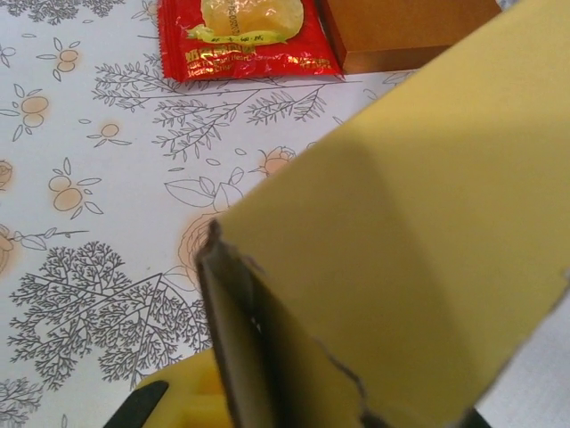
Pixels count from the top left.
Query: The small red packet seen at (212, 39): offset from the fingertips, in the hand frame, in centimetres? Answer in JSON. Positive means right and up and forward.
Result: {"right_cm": -4.6, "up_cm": 7.6, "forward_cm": 15.2}
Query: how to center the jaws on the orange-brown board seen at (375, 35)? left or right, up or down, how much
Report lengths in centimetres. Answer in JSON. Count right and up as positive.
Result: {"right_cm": 5.0, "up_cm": 7.8}
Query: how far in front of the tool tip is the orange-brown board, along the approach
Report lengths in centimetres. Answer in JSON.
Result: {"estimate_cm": 16.5}
